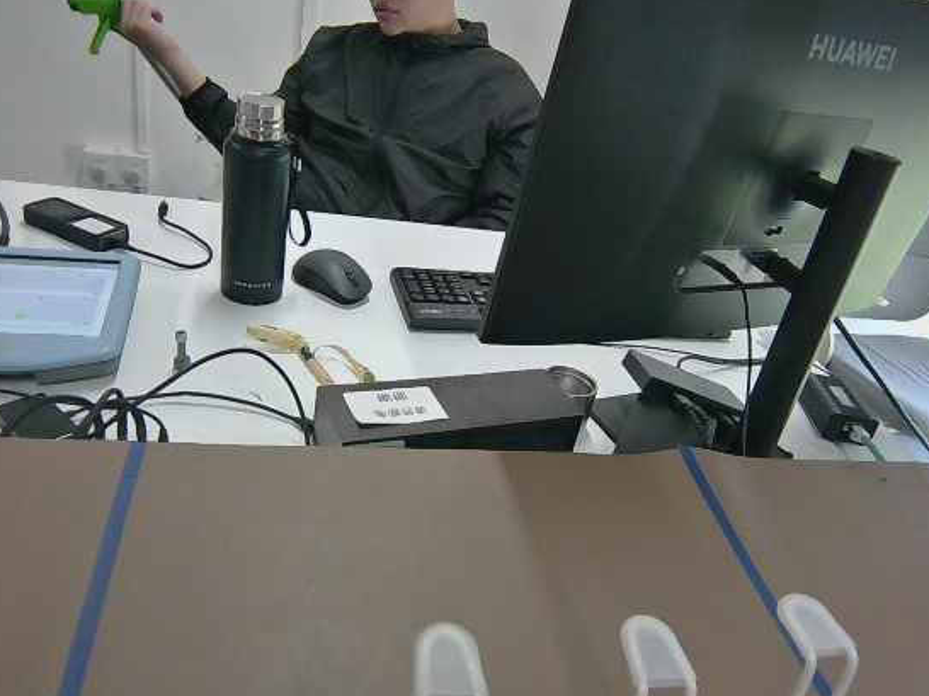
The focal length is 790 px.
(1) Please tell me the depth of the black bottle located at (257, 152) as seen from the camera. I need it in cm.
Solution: 81.3 centimetres
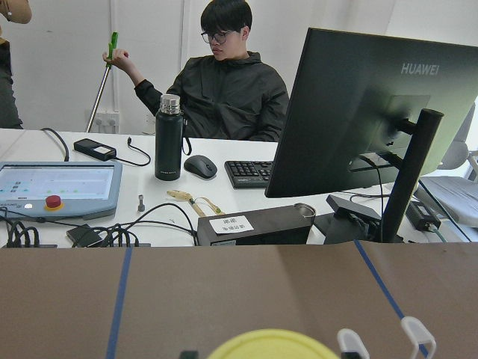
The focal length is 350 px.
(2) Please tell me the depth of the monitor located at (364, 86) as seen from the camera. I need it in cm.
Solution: 60.8 centimetres
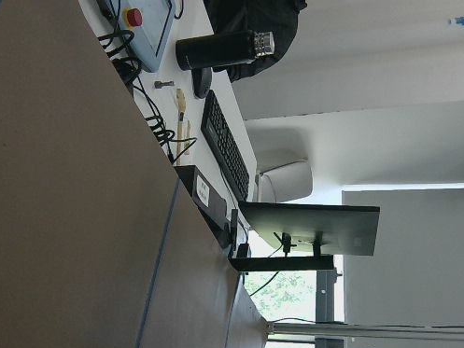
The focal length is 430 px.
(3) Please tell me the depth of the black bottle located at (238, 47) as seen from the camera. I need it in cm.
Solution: 98.5 centimetres
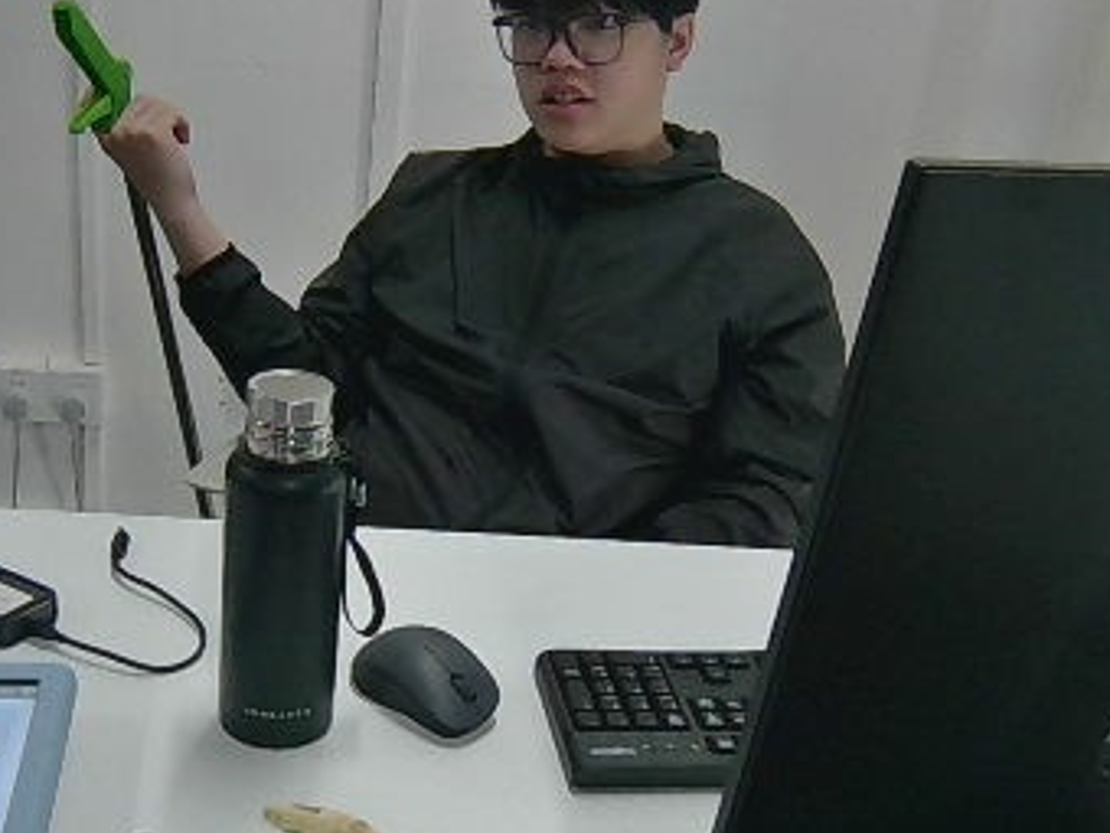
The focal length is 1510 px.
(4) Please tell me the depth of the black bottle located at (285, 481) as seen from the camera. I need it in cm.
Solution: 83.9 centimetres
